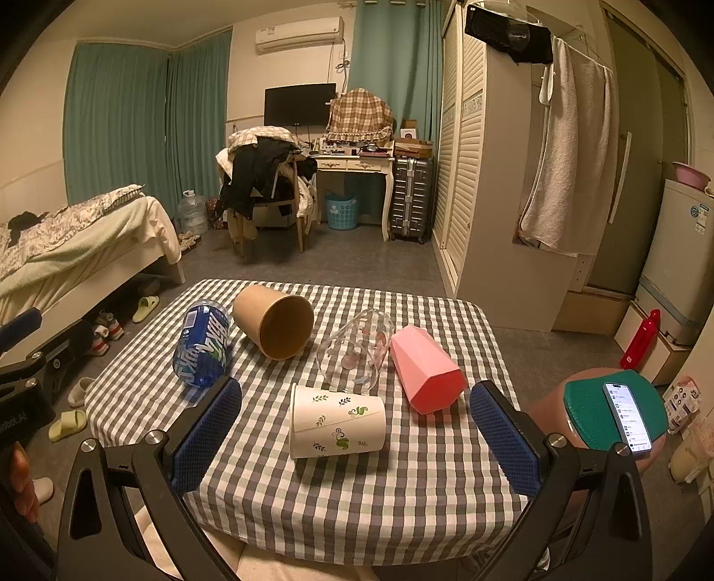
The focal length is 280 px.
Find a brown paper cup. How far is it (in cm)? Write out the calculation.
Position in the image: (276, 319)
Edges: (232, 311), (310, 334)
Apparent size = √((310 − 232)² + (334 − 311)²) = 81 px
Real size ≈ 11.3 cm
Depth = focal length × real size / apparent size = 280 × 11.3 / 81 = 39.1 cm
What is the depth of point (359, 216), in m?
2.647
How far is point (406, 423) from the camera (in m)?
0.270
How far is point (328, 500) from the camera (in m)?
0.193
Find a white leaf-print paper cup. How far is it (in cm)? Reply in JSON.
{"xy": [328, 422], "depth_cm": 20.8}
